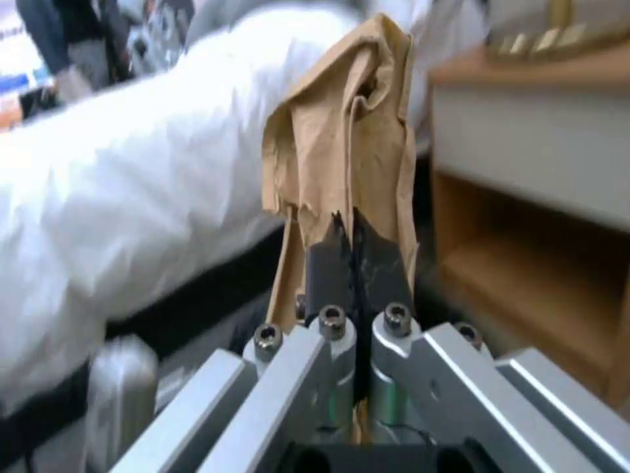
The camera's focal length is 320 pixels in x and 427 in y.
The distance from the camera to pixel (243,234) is 67.2 centimetres.
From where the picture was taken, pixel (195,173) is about 59.6 centimetres away.
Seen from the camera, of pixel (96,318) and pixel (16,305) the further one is pixel (96,318).
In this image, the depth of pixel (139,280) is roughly 56.9 centimetres.
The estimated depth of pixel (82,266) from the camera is 52.2 centimetres.
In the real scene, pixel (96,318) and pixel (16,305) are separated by 10.7 centimetres, point to point.
